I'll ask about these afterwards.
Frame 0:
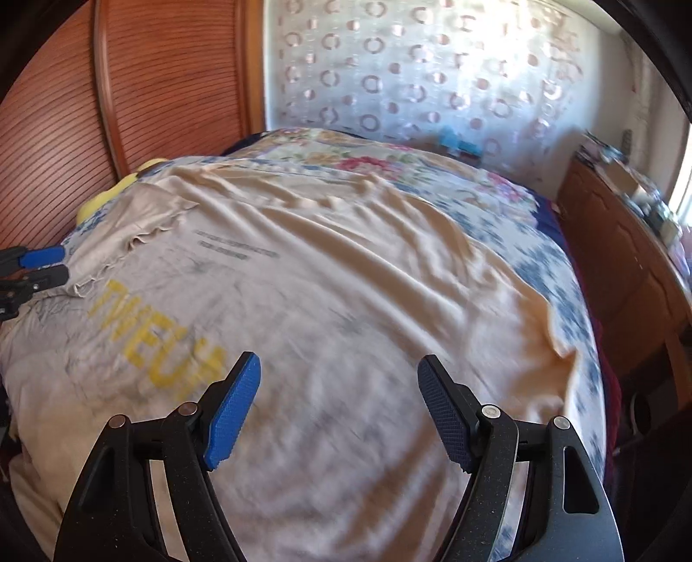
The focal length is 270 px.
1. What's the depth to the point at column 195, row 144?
34.2in
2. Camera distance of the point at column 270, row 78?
64.0in
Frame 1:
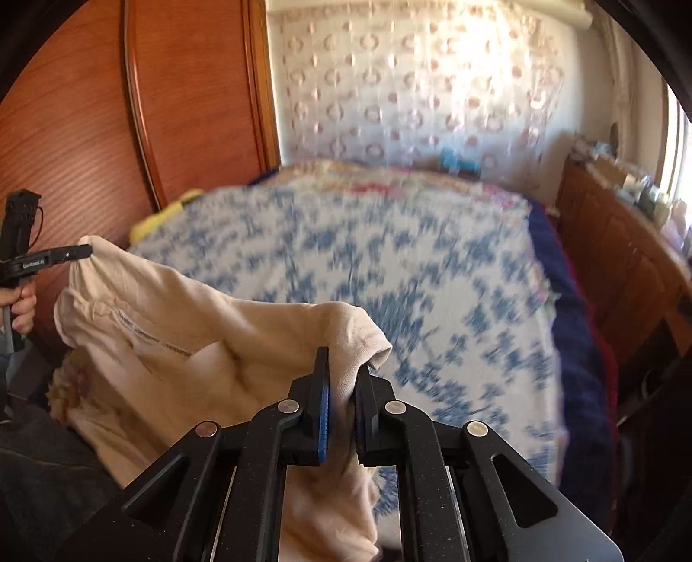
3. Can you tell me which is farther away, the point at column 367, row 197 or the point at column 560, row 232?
the point at column 560, row 232
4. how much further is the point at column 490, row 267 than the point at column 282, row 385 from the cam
7.4in
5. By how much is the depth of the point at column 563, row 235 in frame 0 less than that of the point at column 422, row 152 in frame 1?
40.4in
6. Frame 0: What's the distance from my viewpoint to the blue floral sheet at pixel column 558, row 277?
8.8in
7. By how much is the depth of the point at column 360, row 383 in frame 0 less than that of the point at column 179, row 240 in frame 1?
10.4in
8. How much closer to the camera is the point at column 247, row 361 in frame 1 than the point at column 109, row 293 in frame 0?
1.9in
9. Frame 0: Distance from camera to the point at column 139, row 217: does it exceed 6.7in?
yes
